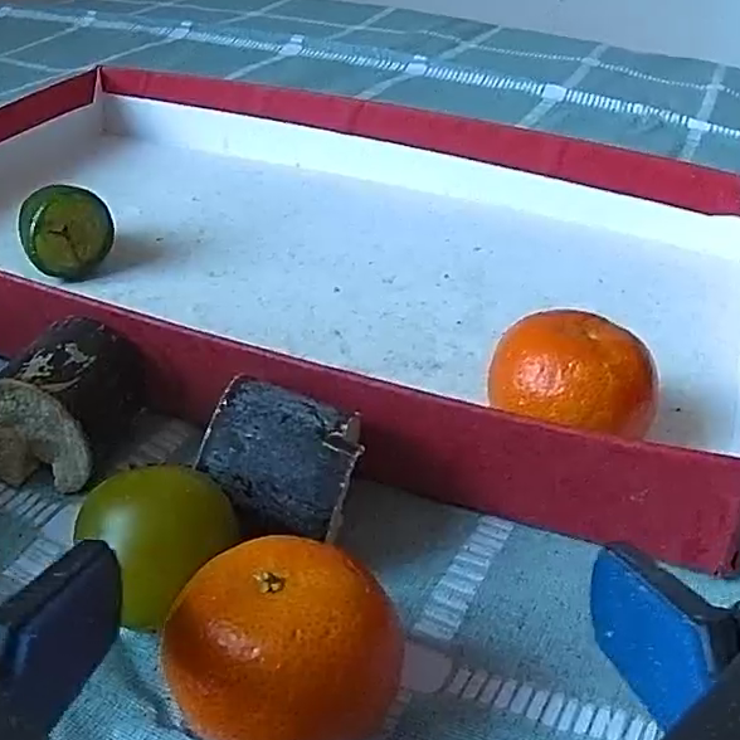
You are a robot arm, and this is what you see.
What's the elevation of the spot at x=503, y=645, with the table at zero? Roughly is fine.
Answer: It's 0 inches up.
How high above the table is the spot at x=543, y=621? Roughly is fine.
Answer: It's 0 inches up.
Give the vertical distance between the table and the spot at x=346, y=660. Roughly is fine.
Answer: It's 1 inch up.
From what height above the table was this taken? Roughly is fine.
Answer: The camera is at 6 inches.
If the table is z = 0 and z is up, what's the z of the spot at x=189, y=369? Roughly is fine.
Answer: It's 1 inch up.
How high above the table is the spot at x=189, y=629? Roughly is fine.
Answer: Its height is 1 inch.
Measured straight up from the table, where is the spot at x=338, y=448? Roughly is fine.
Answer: Its height is 1 inch.
